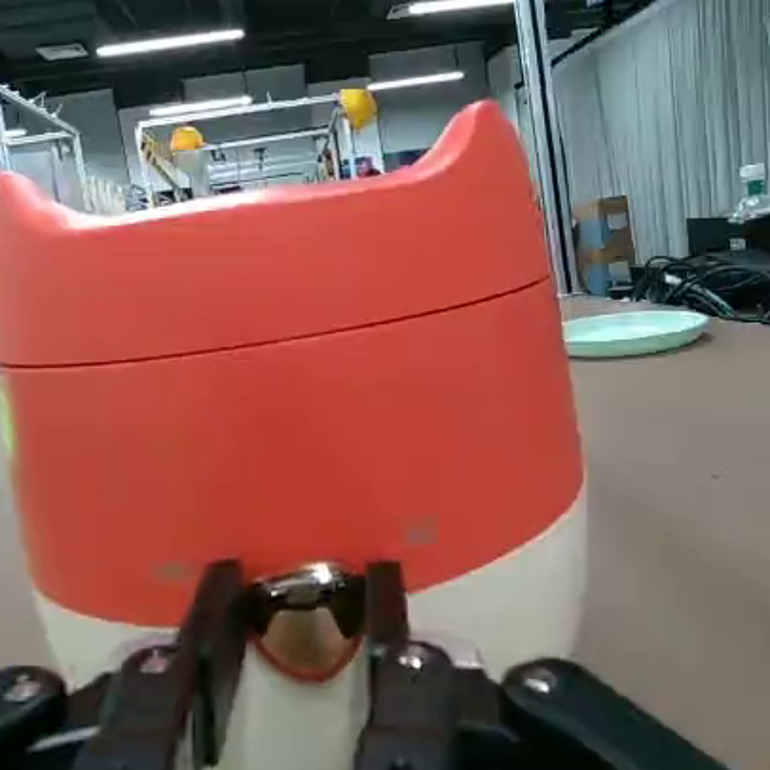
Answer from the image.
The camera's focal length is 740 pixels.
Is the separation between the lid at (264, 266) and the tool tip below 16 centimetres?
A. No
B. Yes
B
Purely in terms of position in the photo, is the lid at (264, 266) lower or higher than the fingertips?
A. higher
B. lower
A
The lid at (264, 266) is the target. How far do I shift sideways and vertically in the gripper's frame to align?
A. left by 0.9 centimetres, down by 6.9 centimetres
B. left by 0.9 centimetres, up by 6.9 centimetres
B
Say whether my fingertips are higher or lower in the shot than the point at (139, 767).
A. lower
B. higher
B
